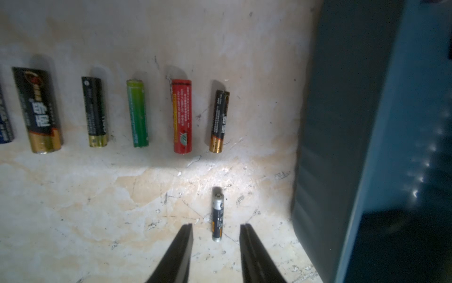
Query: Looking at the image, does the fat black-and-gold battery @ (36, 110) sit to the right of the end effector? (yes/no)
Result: No
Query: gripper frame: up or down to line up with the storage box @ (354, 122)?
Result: It's up in the gripper's frame.
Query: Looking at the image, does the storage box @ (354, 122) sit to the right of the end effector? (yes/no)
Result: Yes
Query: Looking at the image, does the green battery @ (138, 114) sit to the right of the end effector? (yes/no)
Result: No
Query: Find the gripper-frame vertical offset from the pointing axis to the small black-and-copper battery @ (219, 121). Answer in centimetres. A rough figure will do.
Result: Move the gripper 5 centimetres up.
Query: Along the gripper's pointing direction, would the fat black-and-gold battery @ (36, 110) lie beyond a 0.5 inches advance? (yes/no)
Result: Yes
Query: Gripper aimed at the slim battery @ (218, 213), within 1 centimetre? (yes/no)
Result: No
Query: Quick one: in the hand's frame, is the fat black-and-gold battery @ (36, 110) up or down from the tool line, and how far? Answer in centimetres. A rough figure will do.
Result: It's 6 centimetres up in the gripper's frame.
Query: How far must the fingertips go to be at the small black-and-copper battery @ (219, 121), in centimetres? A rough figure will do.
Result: It's 7 centimetres.
